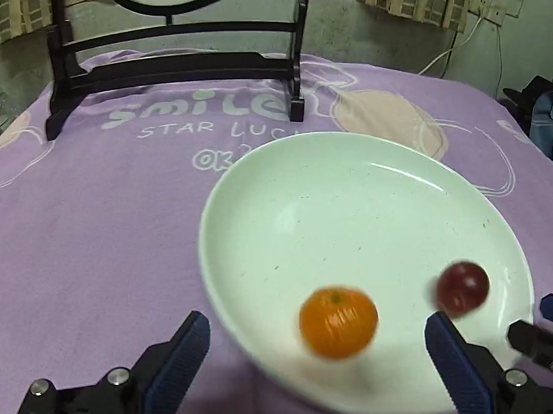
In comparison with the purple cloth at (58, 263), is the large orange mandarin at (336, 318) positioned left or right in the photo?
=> right
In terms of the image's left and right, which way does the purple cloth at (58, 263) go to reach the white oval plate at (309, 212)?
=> right
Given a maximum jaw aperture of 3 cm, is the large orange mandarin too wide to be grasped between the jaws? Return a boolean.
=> True
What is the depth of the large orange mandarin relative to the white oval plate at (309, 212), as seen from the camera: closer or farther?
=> closer
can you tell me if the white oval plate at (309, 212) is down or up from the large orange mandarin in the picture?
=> up
